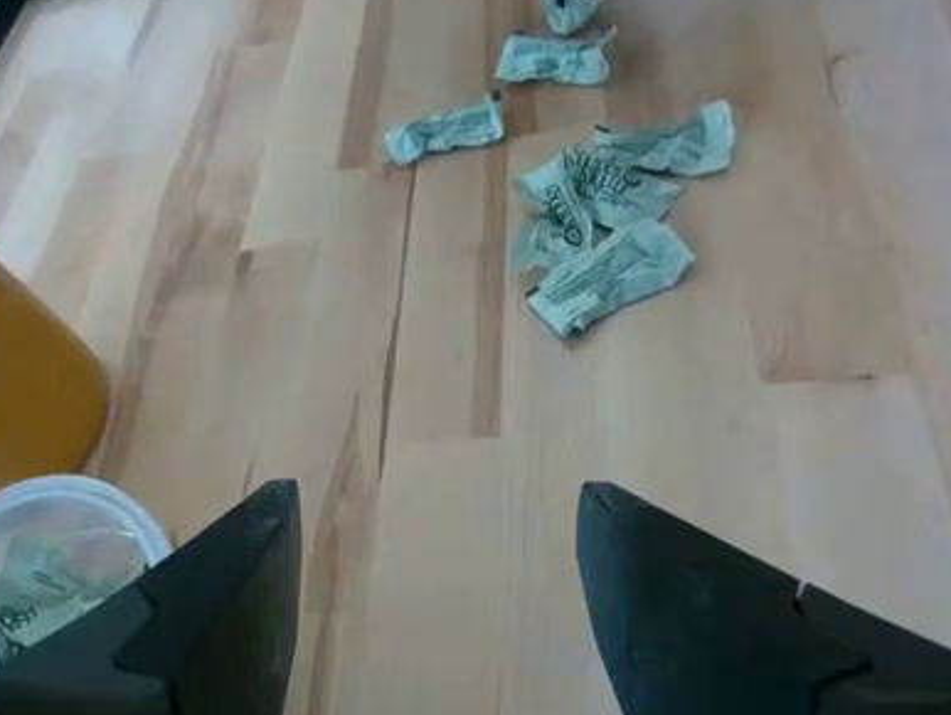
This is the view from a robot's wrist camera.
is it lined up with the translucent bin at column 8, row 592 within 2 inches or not Nope.
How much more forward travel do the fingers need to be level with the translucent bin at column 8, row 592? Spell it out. Four inches.
